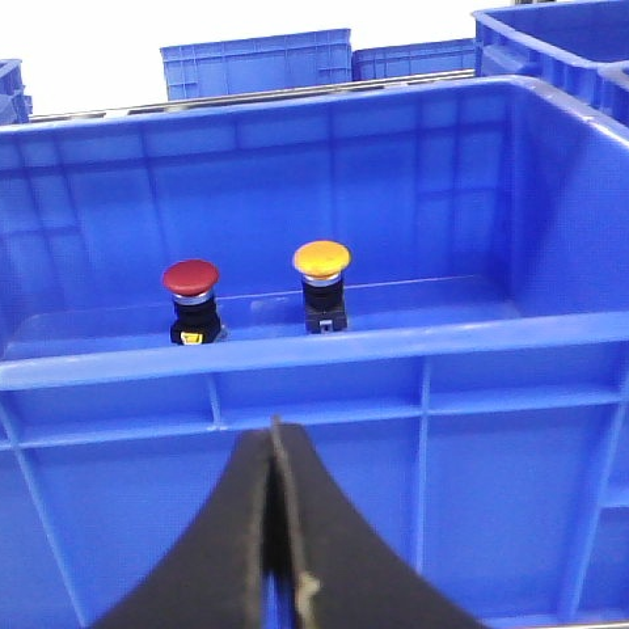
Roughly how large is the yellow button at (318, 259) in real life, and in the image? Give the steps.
Physical size: about 3.7 cm
Opposite edges: (294, 259), (349, 259)
Apparent size = 349 - 294 = 55 px
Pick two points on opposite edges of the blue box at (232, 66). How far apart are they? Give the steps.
Physical size: about 40.3 cm
Opposite edges: (165, 74), (350, 54)
Apparent size = sqrt((350 - 165)^2 + (74 - 54)^2) = 186 px
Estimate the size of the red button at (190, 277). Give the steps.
Physical size: about 3.7 cm
Opposite edges: (163, 277), (218, 277)
Apparent size = 218 - 163 = 55 px
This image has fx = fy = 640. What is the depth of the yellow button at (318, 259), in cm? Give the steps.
Depth = focal length * physical size / apparent size = 640 * 3.7 / 55 = 43.1 cm
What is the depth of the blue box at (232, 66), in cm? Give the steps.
Depth = focal length * physical size / apparent size = 640 * 40.3 / 186 = 138.7 cm
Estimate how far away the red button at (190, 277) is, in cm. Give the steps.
Depth = focal length * physical size / apparent size = 640 * 3.7 / 55 = 43.1 cm
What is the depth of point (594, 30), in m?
0.738
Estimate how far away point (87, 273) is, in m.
0.526
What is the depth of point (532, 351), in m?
0.202
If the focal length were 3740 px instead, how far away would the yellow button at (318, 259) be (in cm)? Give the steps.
Depth = focal length * physical size / apparent size = 3740 * 3.7 / 55 = 251.6 cm
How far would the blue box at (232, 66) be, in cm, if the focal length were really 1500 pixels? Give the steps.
Depth = focal length * physical size / apparent size = 1500 * 40.3 / 186 = 325.0 cm
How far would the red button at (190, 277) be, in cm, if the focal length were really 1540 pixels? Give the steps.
Depth = focal length * physical size / apparent size = 1540 * 3.7 / 55 = 103.6 cm
